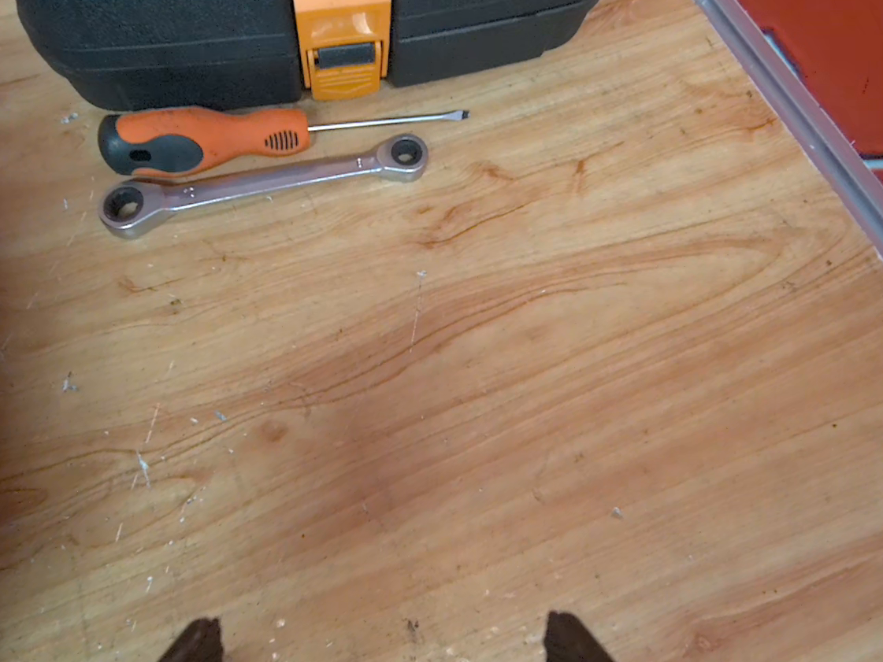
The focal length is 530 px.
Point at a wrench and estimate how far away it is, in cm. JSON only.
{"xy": [136, 204], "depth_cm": 22.1}
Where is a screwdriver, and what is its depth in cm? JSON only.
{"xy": [178, 142], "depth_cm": 21.3}
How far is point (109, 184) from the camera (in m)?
0.231
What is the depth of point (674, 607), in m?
0.179
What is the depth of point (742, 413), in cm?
20.2
